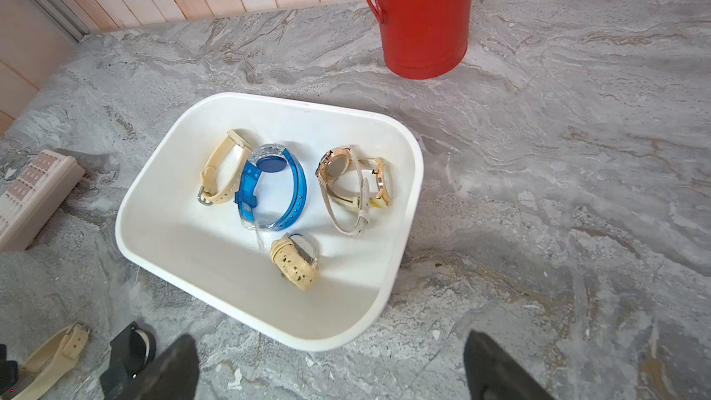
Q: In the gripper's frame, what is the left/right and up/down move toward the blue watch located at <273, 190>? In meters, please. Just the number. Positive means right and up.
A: -0.066, -0.070
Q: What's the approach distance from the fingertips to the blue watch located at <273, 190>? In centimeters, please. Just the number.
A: 22.0
